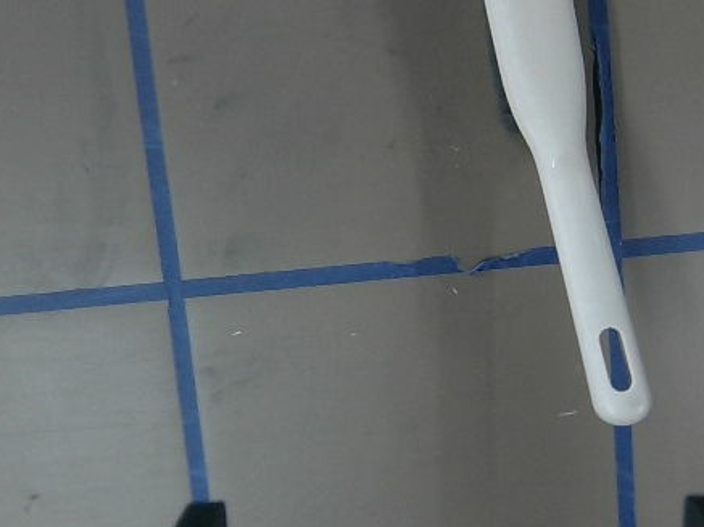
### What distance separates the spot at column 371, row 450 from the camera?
about 16.6in

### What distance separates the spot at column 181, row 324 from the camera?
about 16.3in

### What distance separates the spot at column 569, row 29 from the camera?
about 12.9in

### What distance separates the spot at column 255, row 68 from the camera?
about 15.4in

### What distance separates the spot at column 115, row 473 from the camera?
about 16.9in

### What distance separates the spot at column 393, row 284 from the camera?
about 15.9in

